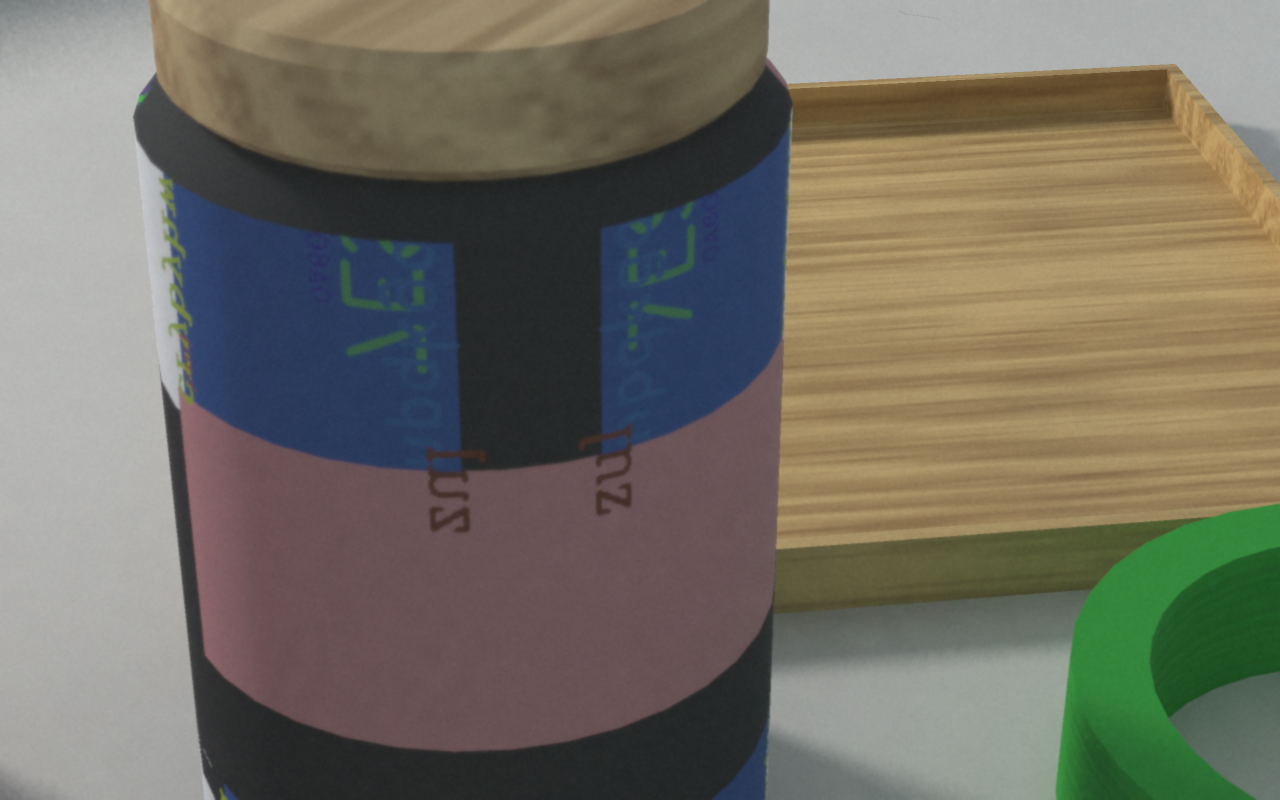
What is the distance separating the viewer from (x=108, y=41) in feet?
2.029

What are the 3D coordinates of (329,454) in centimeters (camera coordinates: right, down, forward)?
(-3.6, 0.6, 28.5)

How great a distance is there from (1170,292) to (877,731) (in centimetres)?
15.6

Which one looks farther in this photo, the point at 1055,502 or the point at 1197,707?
the point at 1055,502

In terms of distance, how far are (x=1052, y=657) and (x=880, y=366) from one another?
0.300ft

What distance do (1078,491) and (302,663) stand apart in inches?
6.86

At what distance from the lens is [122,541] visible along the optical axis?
421 mm

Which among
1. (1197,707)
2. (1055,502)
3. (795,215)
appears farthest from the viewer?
(795,215)

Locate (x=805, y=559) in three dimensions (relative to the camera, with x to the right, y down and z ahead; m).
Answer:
(0.027, 0.026, 0.399)

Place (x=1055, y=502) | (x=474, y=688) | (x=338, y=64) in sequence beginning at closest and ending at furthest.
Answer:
1. (x=338, y=64)
2. (x=474, y=688)
3. (x=1055, y=502)

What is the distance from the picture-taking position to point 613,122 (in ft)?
0.887

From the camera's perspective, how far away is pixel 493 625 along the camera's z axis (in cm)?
29.4

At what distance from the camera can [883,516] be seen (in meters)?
0.423

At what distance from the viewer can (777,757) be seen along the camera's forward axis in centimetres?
37.1

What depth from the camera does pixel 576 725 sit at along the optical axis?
0.998 ft

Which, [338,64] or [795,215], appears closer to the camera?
[338,64]

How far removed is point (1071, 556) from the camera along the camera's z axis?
406mm

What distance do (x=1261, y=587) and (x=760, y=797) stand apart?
9.0 cm

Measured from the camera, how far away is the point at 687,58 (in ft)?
0.898

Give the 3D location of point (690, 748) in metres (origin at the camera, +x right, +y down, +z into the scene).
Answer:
(0.006, 0.044, 0.317)

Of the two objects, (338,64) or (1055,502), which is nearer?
(338,64)

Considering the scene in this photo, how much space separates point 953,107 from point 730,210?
0.969ft

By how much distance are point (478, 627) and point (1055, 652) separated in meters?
0.132
